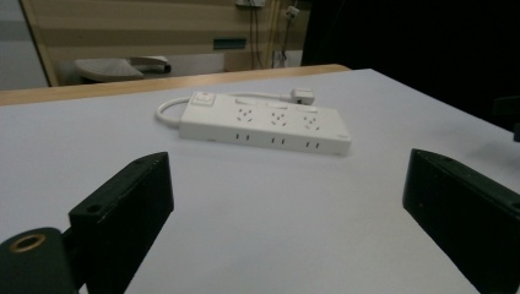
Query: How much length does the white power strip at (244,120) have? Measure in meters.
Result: 0.209 meters
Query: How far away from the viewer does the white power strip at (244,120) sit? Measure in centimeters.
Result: 33.3 centimeters
